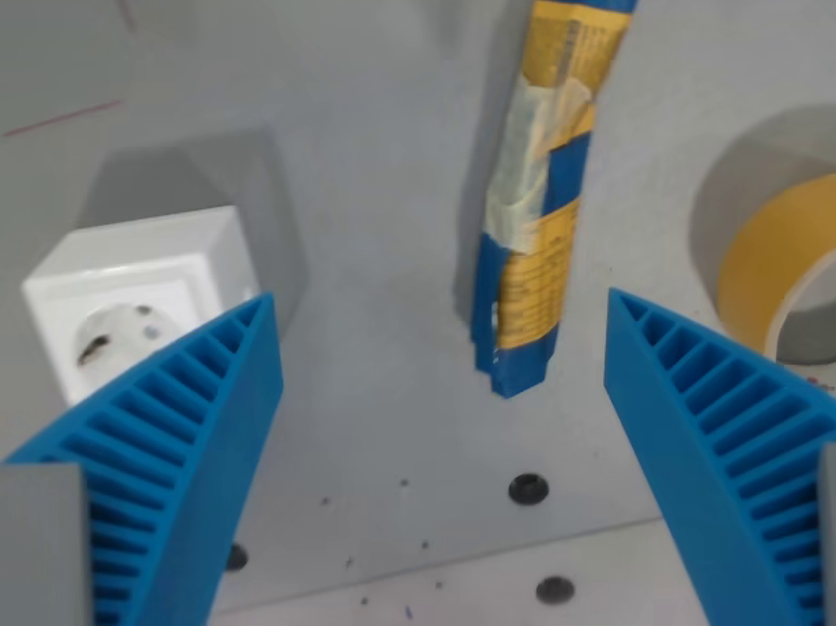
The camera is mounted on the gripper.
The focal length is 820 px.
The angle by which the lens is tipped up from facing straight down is 26°.
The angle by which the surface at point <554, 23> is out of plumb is 32°.
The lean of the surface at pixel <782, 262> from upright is 0°.
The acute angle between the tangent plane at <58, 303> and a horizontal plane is 6°.
